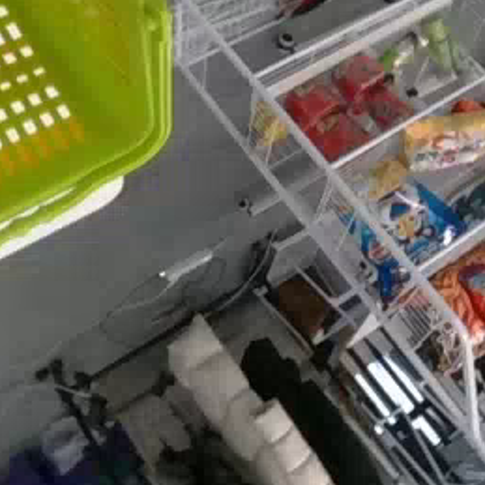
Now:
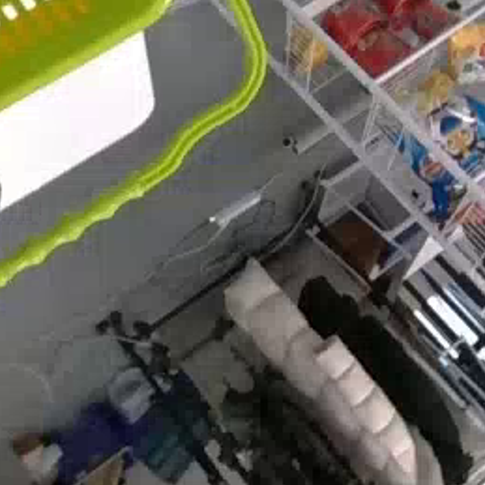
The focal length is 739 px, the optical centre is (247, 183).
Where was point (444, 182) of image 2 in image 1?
[390, 266]
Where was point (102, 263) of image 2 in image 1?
[48, 310]
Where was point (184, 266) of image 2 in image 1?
[130, 318]
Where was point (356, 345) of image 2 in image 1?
[295, 410]
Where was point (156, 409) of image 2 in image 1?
[88, 461]
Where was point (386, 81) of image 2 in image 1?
[341, 166]
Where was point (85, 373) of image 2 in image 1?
[20, 420]
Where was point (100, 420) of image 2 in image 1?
[30, 469]
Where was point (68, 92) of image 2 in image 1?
hidden
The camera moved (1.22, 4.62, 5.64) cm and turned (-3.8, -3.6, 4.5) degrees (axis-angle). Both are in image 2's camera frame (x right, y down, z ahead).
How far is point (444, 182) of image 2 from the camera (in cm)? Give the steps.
Same point in image 1: (390, 266)
Lens distortion: small
Without the rotation = (390, 266) rotated by (3.8, 3.6, -4.5) degrees = (442, 204)
Shift in y = 204 − 182 = 22 px
Pixels from centre = 204 − 183 = 21 px
Depth = (focal length × move down − pixels from centre × move ahead) ÷ shift = (739 × 4.62 − 21 × 5.64) ÷ 22 = (3414.18 − 118.44) ÷ 22 = 3295.74 ÷ 22 = 149.8 cm
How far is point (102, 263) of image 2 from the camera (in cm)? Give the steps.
Same point in image 1: (48, 310)
Lens distortion: small
Without the rotation = (48, 310) rotated by (3.8, 3.6, -4.5) degrees = (107, 272)
Shift in y = 272 − 263 = 9 px, too small to triangulate
Estimated depth ≈ 285.4 cm
